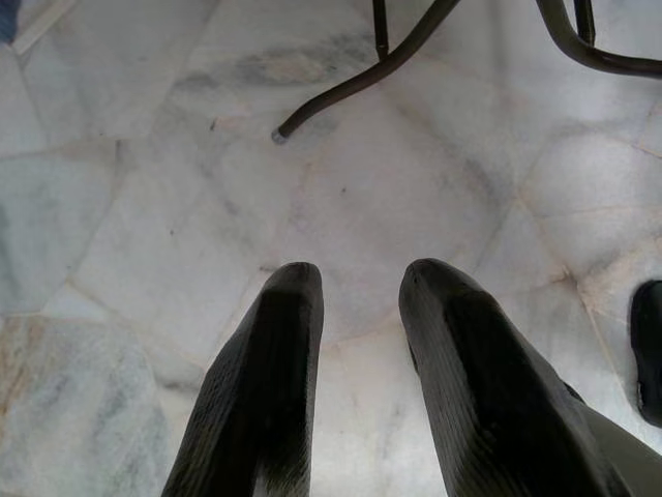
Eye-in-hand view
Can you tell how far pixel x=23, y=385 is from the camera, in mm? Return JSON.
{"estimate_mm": 794}

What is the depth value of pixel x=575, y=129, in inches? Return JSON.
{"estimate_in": 25.7}

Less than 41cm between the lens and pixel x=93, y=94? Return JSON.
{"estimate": false}

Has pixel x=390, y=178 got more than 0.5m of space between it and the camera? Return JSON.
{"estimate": true}

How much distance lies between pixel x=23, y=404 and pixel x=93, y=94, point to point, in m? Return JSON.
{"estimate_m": 0.612}

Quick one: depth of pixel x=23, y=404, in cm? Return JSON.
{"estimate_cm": 78.9}

